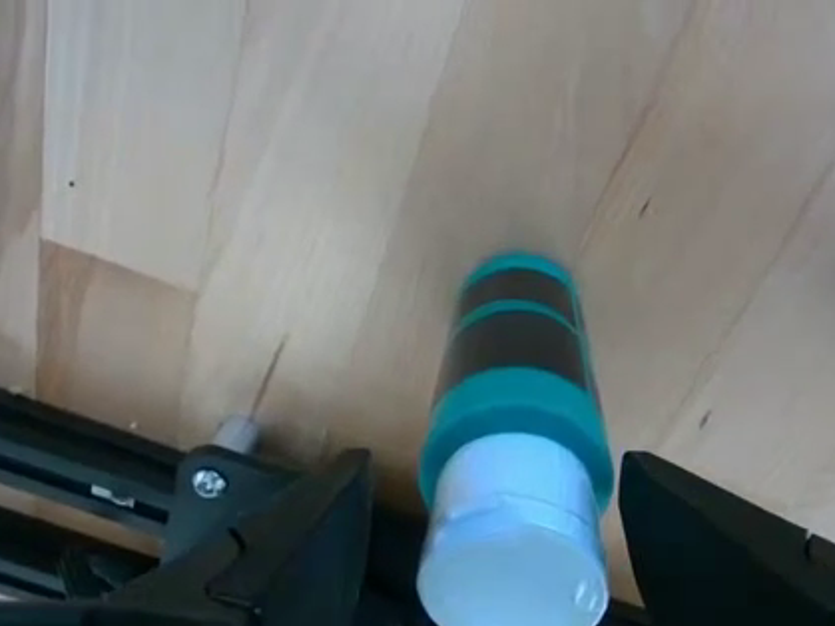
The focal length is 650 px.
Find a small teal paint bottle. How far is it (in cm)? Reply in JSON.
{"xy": [515, 457], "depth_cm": 9.6}
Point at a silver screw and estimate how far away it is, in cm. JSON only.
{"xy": [210, 481], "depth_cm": 18.4}
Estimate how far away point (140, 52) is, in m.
0.155
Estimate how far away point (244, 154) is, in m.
0.164
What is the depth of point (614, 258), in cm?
16.7
